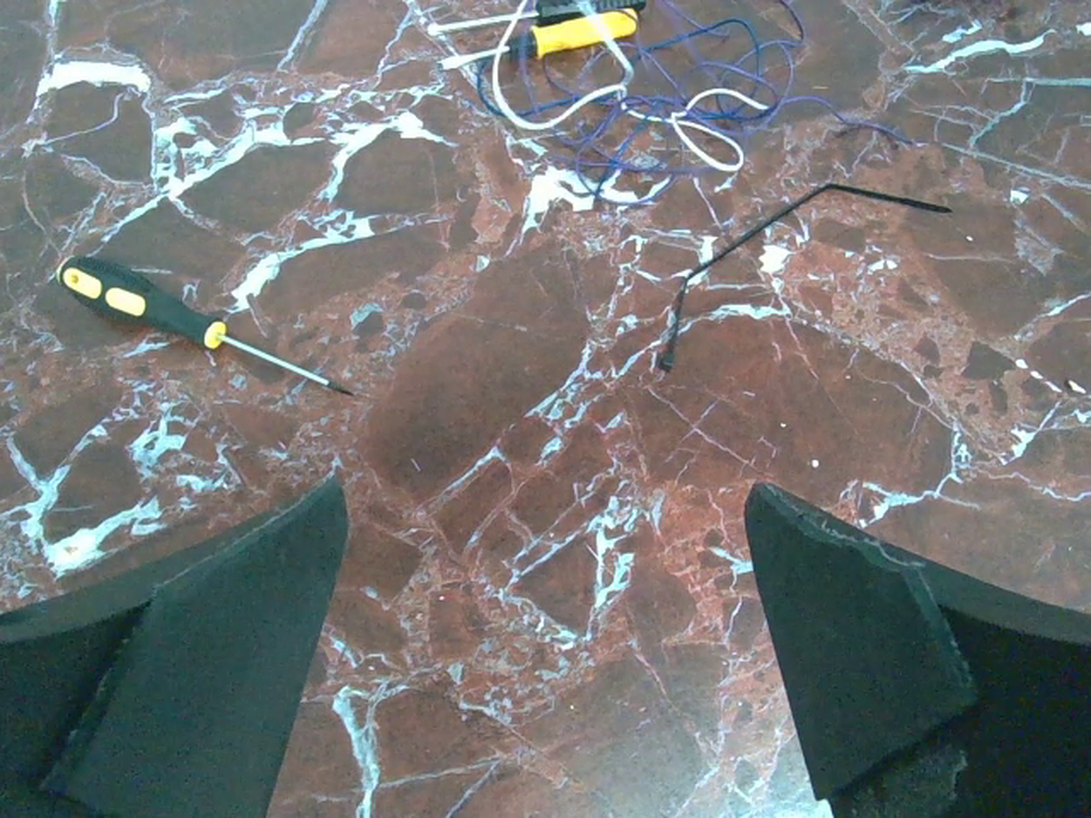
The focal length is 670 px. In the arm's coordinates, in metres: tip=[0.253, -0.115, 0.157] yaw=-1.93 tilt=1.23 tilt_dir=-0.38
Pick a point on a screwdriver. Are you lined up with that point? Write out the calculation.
Screwdriver: pixel (115, 290)
Going straight down, the gripper lands at: (512, 577)
Error right in the picture ≈ -0.197 m
Error up in the picture ≈ 0.132 m
Picture right, in the arm's axes = (cos(yaw), sin(yaw)) = (cos(-1.93), sin(-1.93)) = (-0.352, -0.936)
Picture up, in the arm's axes = (-sin(yaw), cos(yaw)) = (0.936, -0.352)
Move = error right × picture right + error up × picture up = -0.197 × (-0.352, -0.936) + 0.132 × (0.936, -0.352) = (0.193, 0.138) m
Target = tip + move = (0.253, -0.115) + (0.193, 0.138) = (0.446, 0.023) m
Distance to move = √(0.193² + 0.138²) = 0.237 m
Lined up (within 0.02 m)? 0.237 ≥ 0.02, so no
